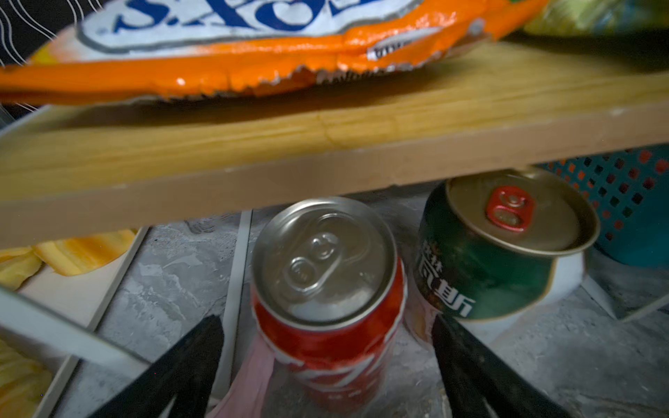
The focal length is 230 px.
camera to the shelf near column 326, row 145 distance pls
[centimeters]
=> 5.2 cm
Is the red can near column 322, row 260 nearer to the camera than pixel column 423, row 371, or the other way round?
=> The red can near column 322, row 260
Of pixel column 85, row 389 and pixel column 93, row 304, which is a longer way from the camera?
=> Pixel column 93, row 304
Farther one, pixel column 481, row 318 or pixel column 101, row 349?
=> Pixel column 481, row 318
